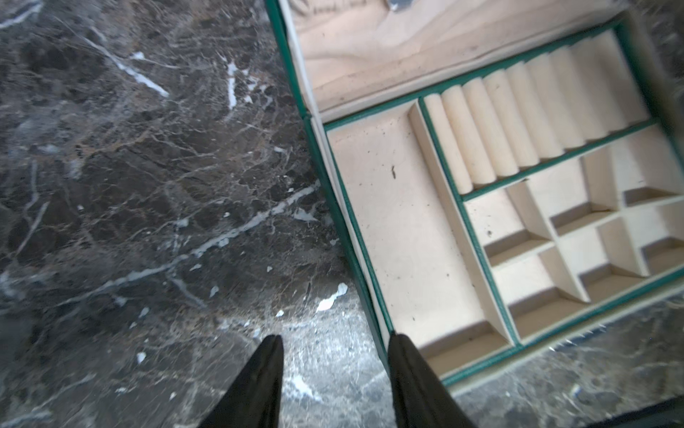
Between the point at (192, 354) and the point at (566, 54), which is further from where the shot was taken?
the point at (192, 354)
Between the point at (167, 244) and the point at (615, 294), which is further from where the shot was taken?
the point at (167, 244)
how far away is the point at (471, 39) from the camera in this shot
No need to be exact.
roughly 15 centimeters
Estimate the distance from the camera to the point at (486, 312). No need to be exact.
roughly 16 centimeters
